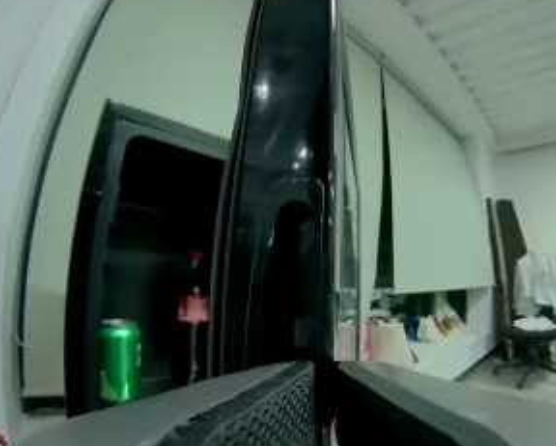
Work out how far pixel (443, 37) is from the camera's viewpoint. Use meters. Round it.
2.2 metres

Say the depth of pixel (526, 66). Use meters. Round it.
2.2 metres

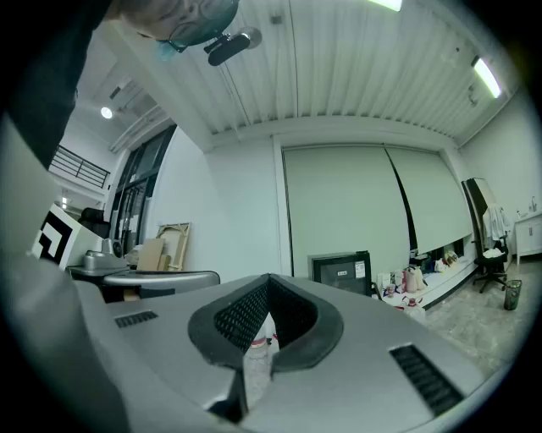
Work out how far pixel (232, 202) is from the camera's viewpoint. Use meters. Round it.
1.6 metres

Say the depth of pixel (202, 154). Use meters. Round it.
2.0 metres

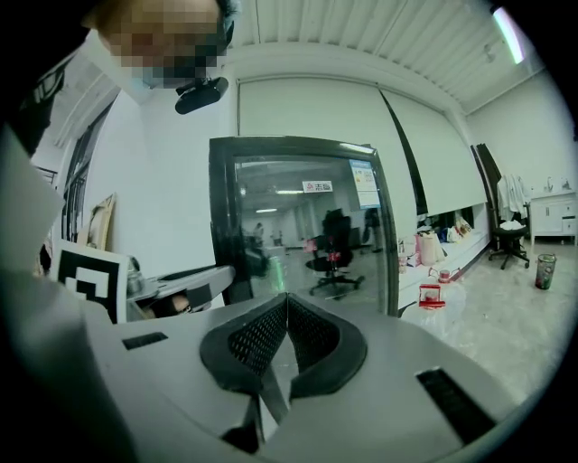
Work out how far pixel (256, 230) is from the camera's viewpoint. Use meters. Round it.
0.2 metres

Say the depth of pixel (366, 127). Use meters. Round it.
1.1 metres

